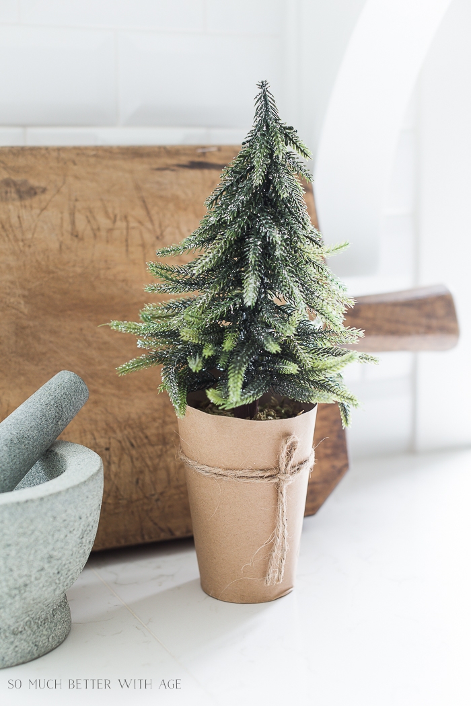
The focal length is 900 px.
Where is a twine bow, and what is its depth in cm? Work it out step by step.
Position in the image: (282, 486)
Opposite edges: (259, 471), (280, 582)
Apparent size = √((280 − 259)² + (582 − 471)²) = 113 px
Actual size ≈ 7.7 cm
Depth = focal length × actual size / apparent size = 900 × 7.7 / 113 = 61.3 cm
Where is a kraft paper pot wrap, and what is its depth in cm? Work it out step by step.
Position in the image: (241, 502)
Opposite edges: (243, 420), (243, 602)
Apparent size = 602 − 420 = 182 px
Actual size ≈ 12.5 cm
Depth = focal length × actual size / apparent size = 900 × 12.5 / 182 = 61.8 cm
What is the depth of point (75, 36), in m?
0.74
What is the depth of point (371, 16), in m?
0.74
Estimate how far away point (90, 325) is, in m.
0.70
